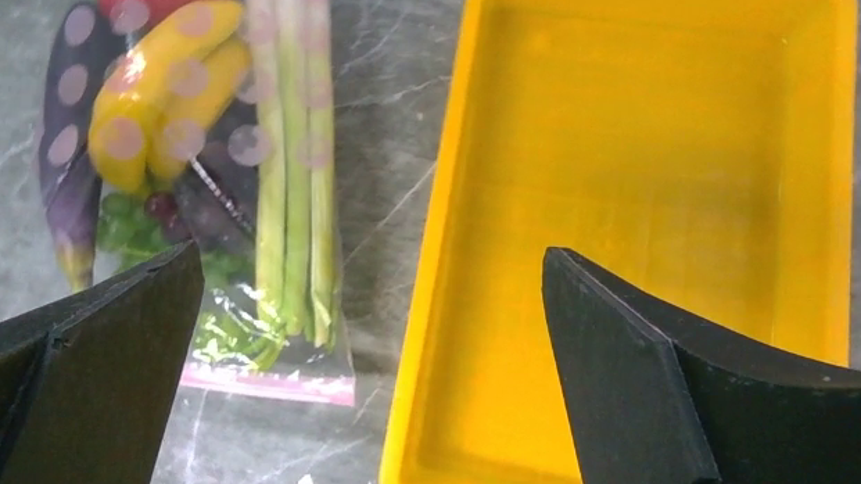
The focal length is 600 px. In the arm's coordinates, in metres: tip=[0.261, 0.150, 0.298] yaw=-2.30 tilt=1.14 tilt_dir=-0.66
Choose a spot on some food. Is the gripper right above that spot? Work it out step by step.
Food: pixel (161, 94)
Where the gripper would land: (455, 315)
Offset right in the image ≈ -0.169 m
Offset up in the image ≈ 0.128 m
Image right, in the arm's axes = (cos(yaw), sin(yaw)) = (cos(-2.30), sin(-2.30)) = (-0.666, -0.746)
Image up, in the arm's axes = (-sin(yaw), cos(yaw)) = (0.746, -0.666)
Move = offset right × image right + offset up × image up = -0.169 × (-0.666, -0.746) + 0.128 × (0.746, -0.666) = (0.208, 0.041) m
Target = tip + move = (0.261, 0.150) + (0.208, 0.041) = (0.469, 0.191) m
Length of the move = √(0.208² + 0.041²) = 0.212 m
Lined up (within 0.02 m)? 0.212 ≥ 0.02, so no
